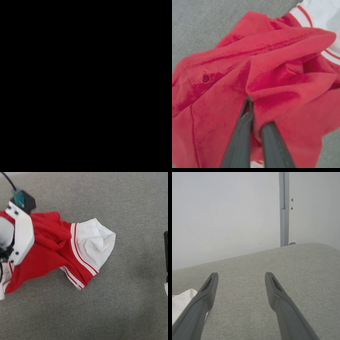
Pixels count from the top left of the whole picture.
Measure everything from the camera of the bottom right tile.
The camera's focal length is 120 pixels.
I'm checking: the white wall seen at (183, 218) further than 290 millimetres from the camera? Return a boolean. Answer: True
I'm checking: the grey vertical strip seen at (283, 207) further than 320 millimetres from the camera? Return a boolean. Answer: True
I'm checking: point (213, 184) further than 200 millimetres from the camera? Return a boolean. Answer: True
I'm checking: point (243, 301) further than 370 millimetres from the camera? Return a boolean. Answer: False
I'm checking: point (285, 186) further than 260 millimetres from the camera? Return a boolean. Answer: True
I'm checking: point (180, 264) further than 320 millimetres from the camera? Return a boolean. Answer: True
